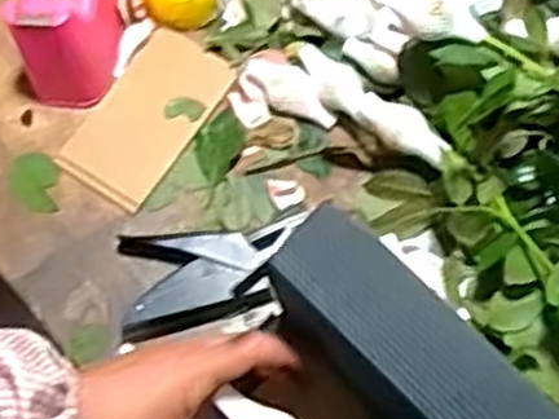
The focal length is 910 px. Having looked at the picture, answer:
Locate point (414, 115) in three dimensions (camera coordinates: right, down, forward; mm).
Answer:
(98, -68, 653)

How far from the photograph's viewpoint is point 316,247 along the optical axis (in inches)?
19.62

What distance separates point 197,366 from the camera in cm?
56.0

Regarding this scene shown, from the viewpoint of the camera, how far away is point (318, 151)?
71.6cm

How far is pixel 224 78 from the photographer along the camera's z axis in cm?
73.3

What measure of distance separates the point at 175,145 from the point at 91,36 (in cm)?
11.1

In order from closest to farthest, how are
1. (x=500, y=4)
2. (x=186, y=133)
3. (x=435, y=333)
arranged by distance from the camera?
(x=435, y=333) → (x=500, y=4) → (x=186, y=133)

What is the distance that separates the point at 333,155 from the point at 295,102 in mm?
51

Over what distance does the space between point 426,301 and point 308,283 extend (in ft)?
0.21

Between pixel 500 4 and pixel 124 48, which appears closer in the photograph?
pixel 500 4

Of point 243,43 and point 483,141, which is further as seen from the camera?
point 243,43

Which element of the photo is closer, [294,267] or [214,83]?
[294,267]

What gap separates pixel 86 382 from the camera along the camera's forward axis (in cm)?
55.7

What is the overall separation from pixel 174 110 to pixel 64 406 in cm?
27.2

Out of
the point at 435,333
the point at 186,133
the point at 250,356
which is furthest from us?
the point at 186,133

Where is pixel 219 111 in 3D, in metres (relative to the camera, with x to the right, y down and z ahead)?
(-0.048, -0.078, 0.725)

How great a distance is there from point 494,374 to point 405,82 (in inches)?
11.11

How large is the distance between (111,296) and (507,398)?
33.0cm

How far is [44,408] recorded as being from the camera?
525mm

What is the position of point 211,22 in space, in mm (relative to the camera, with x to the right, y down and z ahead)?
(-56, -154, 747)

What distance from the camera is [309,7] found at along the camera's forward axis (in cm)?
72.5

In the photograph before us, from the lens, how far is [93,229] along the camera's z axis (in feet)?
2.31

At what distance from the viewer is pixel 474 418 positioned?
481mm
